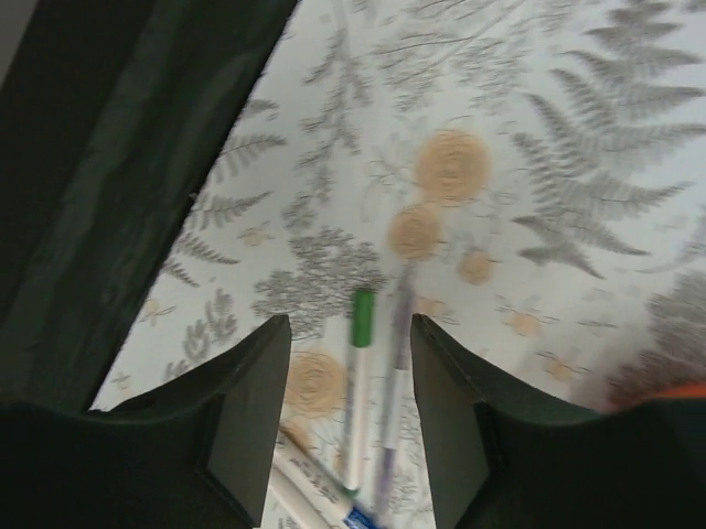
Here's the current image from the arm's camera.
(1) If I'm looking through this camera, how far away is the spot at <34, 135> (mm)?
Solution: 240 mm
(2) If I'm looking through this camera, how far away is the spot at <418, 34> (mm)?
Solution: 228 mm
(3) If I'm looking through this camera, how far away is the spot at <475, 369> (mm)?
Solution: 95 mm
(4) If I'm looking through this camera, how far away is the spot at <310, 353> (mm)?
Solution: 253 mm
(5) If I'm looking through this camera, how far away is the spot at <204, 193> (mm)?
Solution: 242 mm
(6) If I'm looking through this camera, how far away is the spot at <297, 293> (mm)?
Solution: 248 mm
